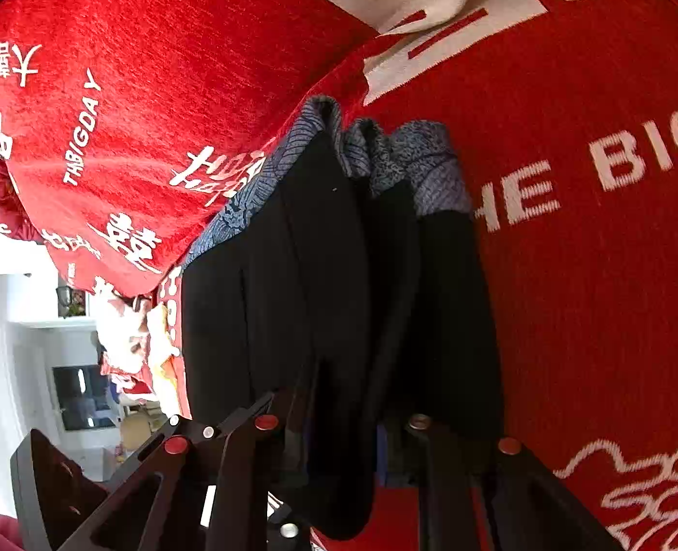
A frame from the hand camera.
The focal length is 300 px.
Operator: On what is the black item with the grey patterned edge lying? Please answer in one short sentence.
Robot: It is lying on red fabric with white lettering.
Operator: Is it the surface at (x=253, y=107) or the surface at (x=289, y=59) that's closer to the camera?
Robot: surface at (x=289, y=59)
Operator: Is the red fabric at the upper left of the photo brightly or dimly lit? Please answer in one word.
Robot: Brightly
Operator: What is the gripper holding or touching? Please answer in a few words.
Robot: A dark piece of fabric
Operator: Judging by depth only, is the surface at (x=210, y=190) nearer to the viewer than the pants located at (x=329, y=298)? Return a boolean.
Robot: False
